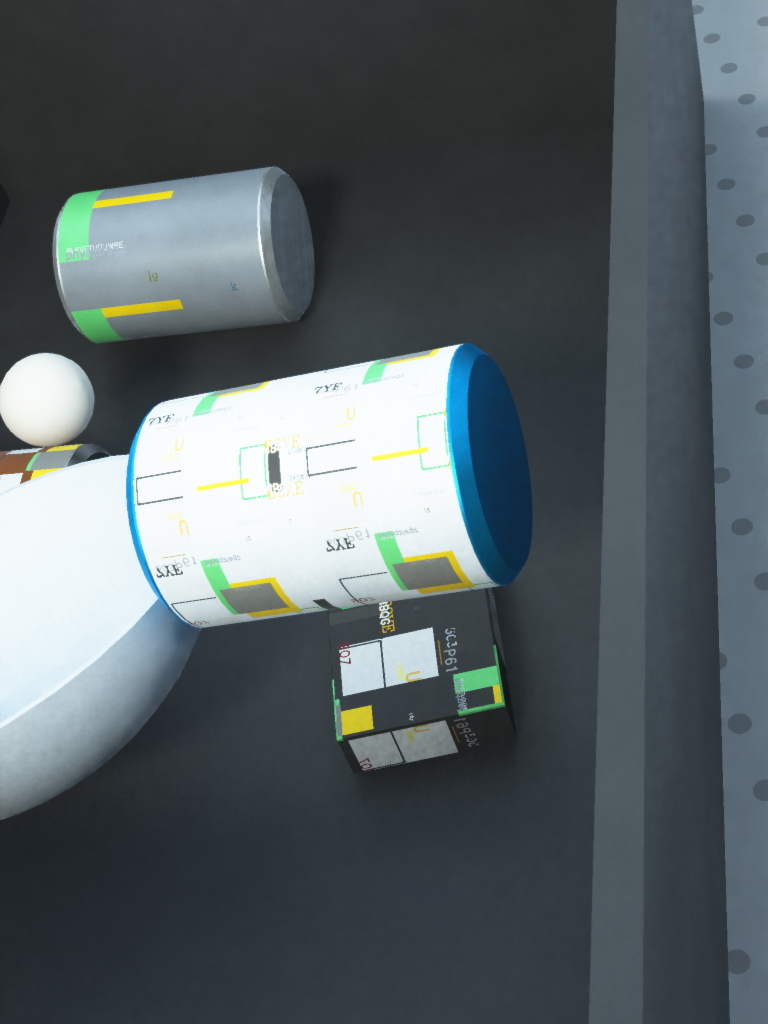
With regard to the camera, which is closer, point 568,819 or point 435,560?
point 435,560

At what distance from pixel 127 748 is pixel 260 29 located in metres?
0.377

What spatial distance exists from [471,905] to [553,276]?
32.4cm

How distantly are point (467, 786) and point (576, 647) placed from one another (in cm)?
7.2

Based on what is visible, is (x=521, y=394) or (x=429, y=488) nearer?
(x=429, y=488)

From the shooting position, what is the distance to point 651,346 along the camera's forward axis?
437 mm

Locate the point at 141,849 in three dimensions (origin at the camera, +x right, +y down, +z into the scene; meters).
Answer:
(-0.093, 0.130, 0.624)

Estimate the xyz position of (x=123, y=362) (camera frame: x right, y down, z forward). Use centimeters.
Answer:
(-13.0, -7.5, 81.0)

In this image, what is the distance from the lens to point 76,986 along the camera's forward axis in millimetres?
593

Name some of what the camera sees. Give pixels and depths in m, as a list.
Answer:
- box (419, 678): 0.610 m

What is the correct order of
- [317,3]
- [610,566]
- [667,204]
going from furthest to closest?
1. [317,3]
2. [667,204]
3. [610,566]

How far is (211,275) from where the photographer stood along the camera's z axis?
0.752 meters

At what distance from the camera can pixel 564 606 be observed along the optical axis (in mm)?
647

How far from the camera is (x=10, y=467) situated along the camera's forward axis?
2.200 ft

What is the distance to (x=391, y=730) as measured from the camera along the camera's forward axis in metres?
0.601

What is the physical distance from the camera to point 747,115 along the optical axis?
0.816 meters

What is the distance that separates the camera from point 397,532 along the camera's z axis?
0.465 metres

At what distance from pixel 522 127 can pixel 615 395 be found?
0.464 metres
